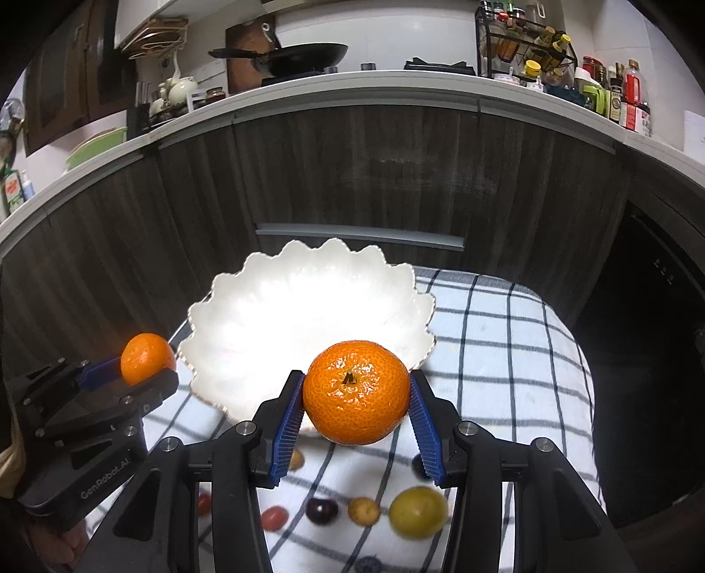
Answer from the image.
Check which of the point at [454, 187] and the point at [232, 293] is farther from the camera.
point at [454, 187]

Say the depth of the point at [562, 404]. [cm]
22.8

Which one is farther, camera-wise: the point at [533, 396] or the point at [264, 288]?
point at [264, 288]

Between the point at [349, 476] and the point at [403, 103], which is nearer the lens?
point at [349, 476]

Give an estimate of the distance between the point at [264, 288] and the point at [533, 396]. [cm]
37.8

